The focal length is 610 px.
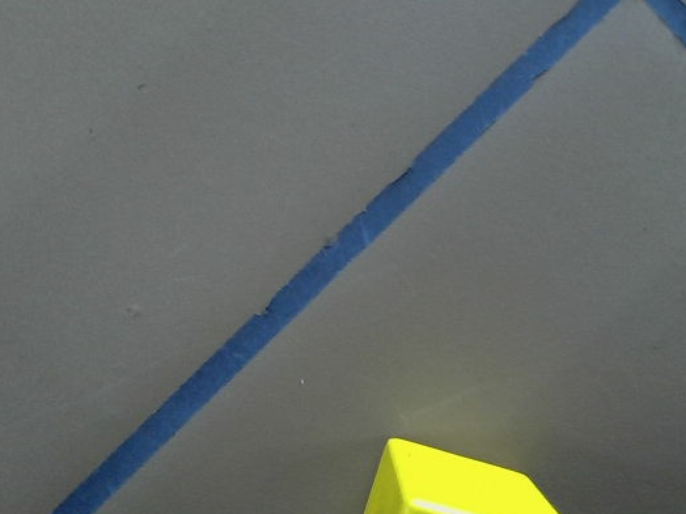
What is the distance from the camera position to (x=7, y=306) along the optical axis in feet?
0.65

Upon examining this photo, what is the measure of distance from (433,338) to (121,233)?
107 millimetres

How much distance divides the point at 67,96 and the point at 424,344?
139mm

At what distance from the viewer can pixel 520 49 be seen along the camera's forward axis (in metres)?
0.20

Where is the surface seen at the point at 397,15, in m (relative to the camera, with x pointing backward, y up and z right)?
(-0.199, 0.078, 0.018)

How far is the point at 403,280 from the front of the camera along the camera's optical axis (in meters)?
0.20

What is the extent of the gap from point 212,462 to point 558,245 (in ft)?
0.44

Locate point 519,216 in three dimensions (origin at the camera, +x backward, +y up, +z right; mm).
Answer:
(-201, 13, 58)

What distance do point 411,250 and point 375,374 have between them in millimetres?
43

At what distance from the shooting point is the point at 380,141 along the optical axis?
0.20 metres

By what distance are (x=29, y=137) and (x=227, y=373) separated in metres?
0.10

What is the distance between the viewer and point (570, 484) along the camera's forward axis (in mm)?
202

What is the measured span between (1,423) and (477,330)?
157 millimetres

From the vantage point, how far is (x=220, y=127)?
0.649 feet

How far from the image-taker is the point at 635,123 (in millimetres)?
201

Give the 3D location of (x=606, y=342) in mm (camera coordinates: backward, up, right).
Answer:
(-202, -29, 89)

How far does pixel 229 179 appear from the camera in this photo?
0.20m

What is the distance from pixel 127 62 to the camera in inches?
7.75
